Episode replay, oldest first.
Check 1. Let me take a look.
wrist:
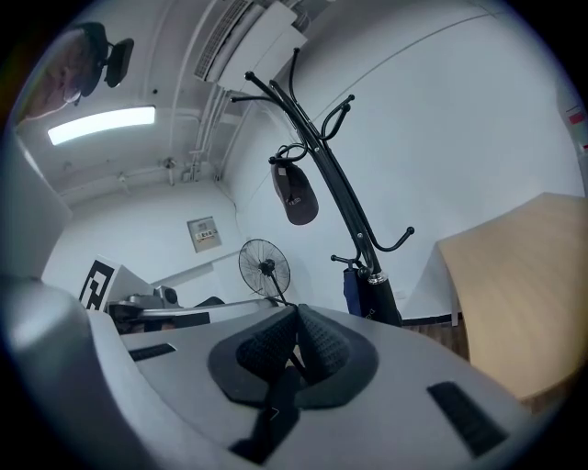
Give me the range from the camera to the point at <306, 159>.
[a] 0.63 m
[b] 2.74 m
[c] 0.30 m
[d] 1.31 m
[d]
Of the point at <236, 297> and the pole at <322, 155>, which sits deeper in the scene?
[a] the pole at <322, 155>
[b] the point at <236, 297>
[b]
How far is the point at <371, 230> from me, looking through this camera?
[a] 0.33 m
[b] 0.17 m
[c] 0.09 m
[a]
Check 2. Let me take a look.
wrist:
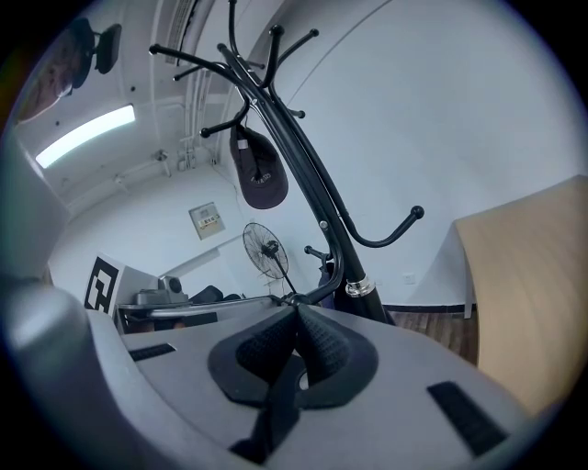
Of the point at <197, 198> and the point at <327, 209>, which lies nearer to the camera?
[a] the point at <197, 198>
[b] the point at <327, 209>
[b]
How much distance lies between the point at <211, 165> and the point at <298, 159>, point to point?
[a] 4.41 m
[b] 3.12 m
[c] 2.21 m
[b]
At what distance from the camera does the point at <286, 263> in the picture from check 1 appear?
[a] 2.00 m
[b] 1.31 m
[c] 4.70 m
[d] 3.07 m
[a]
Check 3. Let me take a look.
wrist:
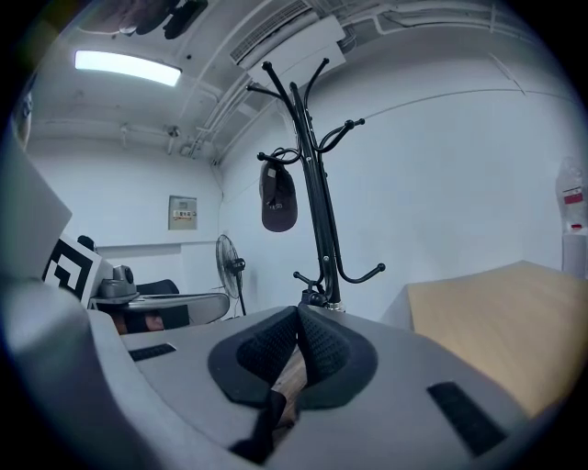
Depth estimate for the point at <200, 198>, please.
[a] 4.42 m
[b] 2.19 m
[b]
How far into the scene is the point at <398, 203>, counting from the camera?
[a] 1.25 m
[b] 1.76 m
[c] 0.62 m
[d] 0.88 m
[d]
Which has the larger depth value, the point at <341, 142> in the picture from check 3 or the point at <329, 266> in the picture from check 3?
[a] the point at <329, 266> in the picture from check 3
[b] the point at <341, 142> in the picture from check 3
[b]
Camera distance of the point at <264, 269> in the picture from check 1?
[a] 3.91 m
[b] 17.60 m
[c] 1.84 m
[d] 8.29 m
[c]
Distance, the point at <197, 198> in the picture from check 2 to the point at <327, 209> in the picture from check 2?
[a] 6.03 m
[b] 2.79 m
[b]
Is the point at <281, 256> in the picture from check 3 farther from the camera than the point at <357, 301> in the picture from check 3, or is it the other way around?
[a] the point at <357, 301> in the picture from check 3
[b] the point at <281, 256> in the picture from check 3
[b]
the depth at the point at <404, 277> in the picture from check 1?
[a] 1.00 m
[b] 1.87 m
[a]
